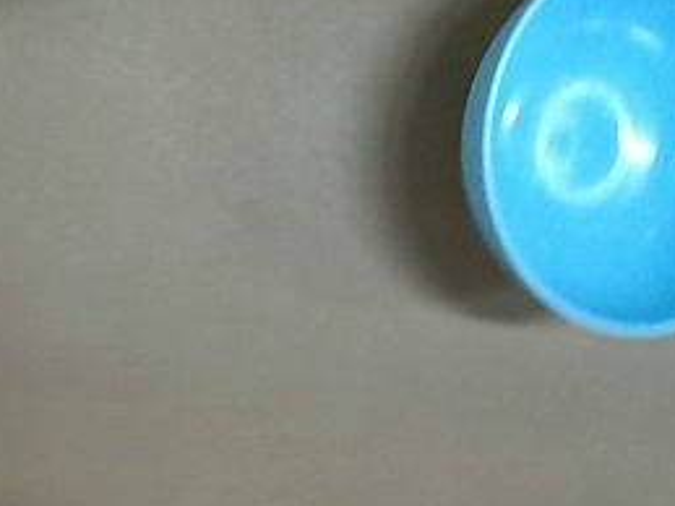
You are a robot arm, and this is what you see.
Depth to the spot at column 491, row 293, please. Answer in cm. Approximately 41.5 centimeters.
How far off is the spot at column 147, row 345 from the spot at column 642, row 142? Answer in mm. It comes to 208 millimeters.
